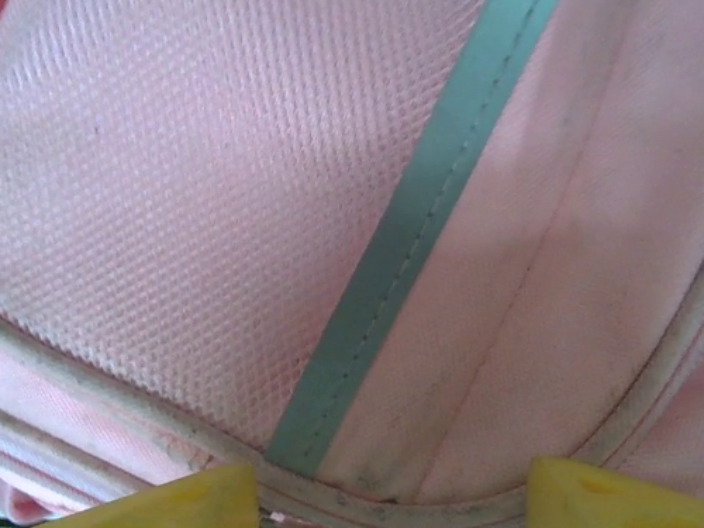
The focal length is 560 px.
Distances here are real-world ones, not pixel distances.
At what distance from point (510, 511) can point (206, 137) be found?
0.090 m

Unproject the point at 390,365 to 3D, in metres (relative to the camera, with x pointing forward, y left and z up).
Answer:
(0.104, -0.007, -0.019)

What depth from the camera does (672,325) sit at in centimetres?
9.8

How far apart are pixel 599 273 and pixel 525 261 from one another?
1.3cm

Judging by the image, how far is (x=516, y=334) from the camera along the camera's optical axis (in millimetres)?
106

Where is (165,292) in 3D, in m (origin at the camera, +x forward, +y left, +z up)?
(0.108, 0.036, -0.005)

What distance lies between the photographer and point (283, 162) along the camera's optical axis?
10.2 centimetres

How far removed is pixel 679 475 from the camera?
0.098 m

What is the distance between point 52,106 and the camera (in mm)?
109

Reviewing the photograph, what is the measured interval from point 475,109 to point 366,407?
58 millimetres

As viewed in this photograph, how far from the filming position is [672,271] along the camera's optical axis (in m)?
0.097

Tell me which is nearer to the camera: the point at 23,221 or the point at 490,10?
the point at 490,10

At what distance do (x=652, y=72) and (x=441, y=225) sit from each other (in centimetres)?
4.5

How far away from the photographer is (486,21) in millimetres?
92

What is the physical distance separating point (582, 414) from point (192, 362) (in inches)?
2.93

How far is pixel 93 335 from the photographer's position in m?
0.111

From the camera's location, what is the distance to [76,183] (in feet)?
0.357

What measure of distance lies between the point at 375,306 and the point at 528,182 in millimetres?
35

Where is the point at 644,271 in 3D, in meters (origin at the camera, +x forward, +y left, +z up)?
(0.098, -0.053, -0.001)
